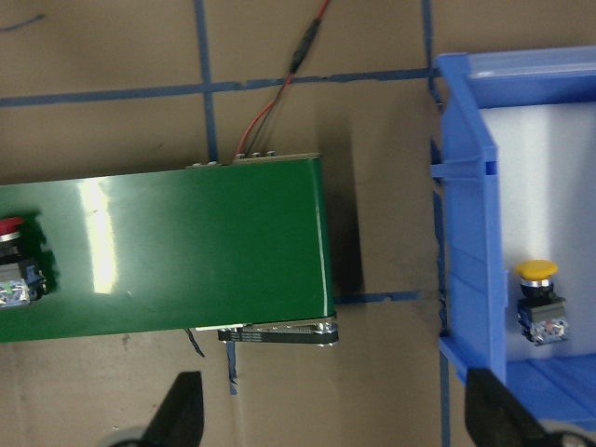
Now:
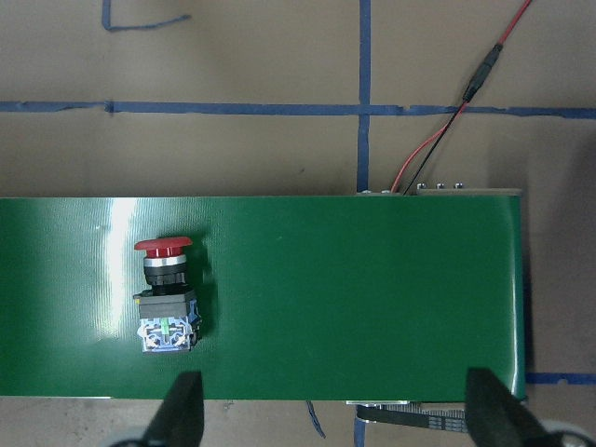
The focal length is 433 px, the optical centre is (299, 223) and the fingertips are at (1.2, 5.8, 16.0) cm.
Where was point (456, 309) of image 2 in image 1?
[274, 253]
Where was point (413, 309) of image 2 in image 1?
[239, 255]
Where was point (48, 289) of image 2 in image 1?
out of view
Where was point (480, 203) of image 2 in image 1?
[287, 167]
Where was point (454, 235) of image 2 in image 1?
[267, 194]
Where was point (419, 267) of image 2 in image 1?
[240, 223]
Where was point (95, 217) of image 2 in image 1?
out of view
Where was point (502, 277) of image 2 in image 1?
[309, 225]
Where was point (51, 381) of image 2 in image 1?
out of view
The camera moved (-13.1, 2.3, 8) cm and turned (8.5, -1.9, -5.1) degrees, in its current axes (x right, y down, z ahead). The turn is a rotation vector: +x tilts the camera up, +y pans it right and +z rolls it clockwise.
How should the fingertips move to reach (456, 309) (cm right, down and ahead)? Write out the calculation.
Match in image 1: (274, 253)
Lens distortion: small
With the camera's turn undone = (274, 253) rotated by (-8.5, 1.9, 5.1) degrees = (282, 317)
Shift in x = 282 − 456 = -174 px
Pixels from centre = 282 − 299 = -17 px
Depth = (focal length × move right − pixels from centre × move ahead) / shift = (433 × (-13.1) − (-17) × 8) / (-174) = (-5672.3 − (-136)) / (-174) = -5536.3 / (-174) = 31.8 cm
Right of the camera = (x − centre x) × depth / focal length = (456 − 299) × 31.8 / 433 = 11.5 cm
Down from the camera = (y − centre y) × depth / focal length = (309 − 223) × 31.8 / 433 = 6.3 cm
Offset = (right, down, depth) − fingertips = (11.5, 6.3, 31.8) − (1.2, 5.8, 16.0) = (10.3, 0.5, 15.8) cm
If I closed now, would that point be between the fingertips? no
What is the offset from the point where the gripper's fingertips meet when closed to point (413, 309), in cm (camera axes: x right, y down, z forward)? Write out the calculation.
Match in image 1: (239, 255)
Lens distortion: small
With the camera's turn undone = (239, 255) rotated by (-8.5, 1.9, 5.1) degrees = (247, 315)
Shift in x = 247 − 413 = -166 px
Pixels from centre = 247 − 299 = -52 px
Depth = (focal length × move right − pixels from centre × move ahead) / shift = (433 × (-13.1) − (-52) × 8) / (-166) = (-5672.3 − (-416)) / (-166) = -5256.3 / (-166) = 31.7 cm
Right of the camera = (x − centre x) × depth / focal length = (413 − 299) × 31.7 / 433 = 8.3 cm
Down from the camera = (y − centre y) × depth / focal length = (309 − 223) × 31.7 / 433 = 6.3 cm
Offset = (right, down, depth) − fingertips = (8.3, 6.3, 31.7) − (1.2, 5.8, 16.0) = (7.1, 0.5, 15.7) cm
If I closed now, would that point be between the fingertips? no
